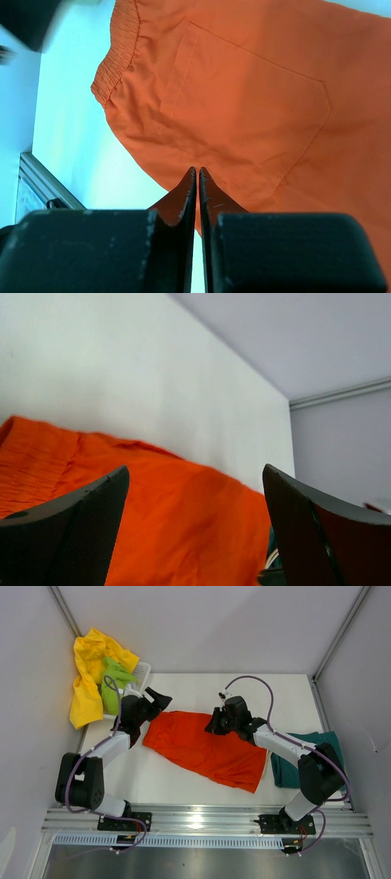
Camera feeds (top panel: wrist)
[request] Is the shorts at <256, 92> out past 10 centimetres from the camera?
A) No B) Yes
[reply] B
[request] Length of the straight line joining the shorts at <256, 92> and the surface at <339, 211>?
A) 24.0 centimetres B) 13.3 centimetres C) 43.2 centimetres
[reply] B
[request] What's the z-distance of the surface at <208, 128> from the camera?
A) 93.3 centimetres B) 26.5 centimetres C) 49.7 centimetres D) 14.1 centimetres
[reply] B
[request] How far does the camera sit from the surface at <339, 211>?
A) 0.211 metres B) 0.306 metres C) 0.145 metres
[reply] A
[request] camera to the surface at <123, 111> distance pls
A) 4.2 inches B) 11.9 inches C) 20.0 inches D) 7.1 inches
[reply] B
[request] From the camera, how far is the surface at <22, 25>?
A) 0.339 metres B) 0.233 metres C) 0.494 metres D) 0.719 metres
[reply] B
